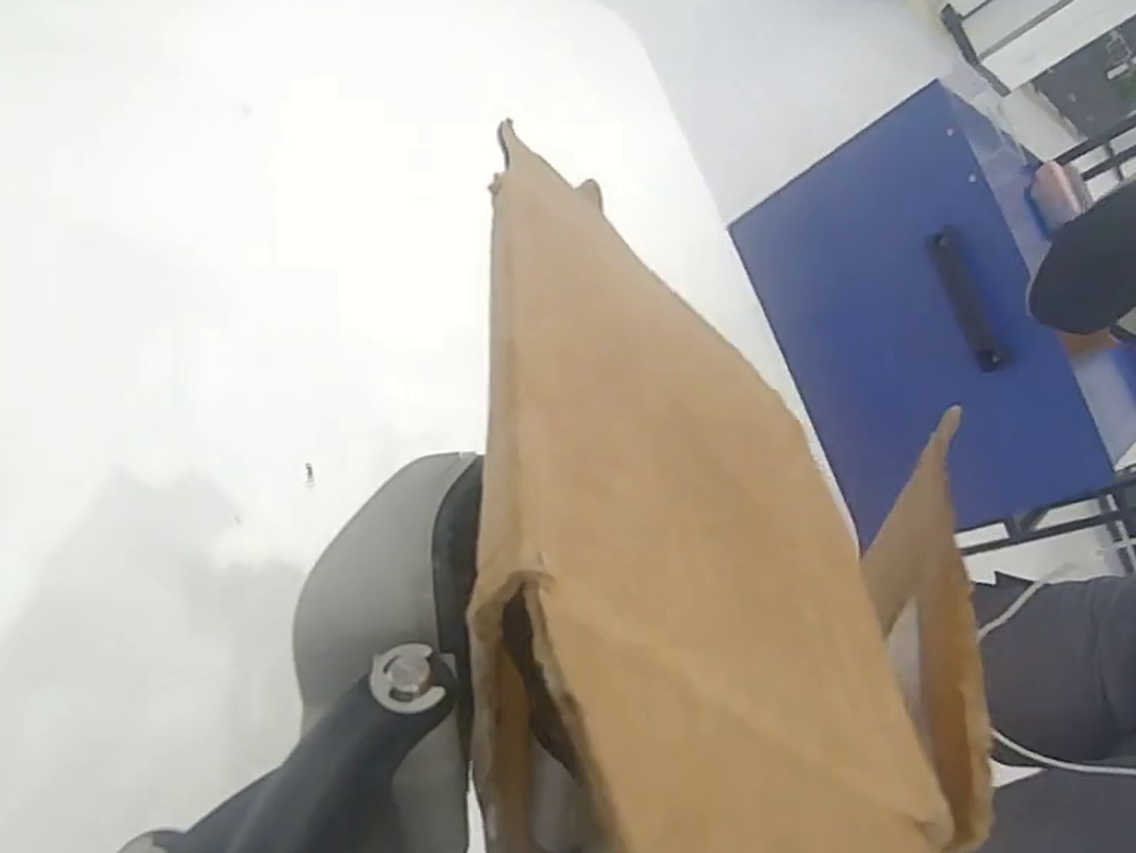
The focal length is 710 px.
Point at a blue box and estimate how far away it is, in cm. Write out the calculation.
Location: (845, 280)
Opposite edges: (856, 138), (1031, 509)
Size in pixels = sqrt((1031 - 856)^2 + (509 - 138)^2) = 410 px
Actual size ≈ 39.7 cm
Distance = focal length * actual size / size in pixels = 710 * 39.7 / 410 = 68.7 cm
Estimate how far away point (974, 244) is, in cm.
63.4
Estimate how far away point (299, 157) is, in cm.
39.1
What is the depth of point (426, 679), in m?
0.087
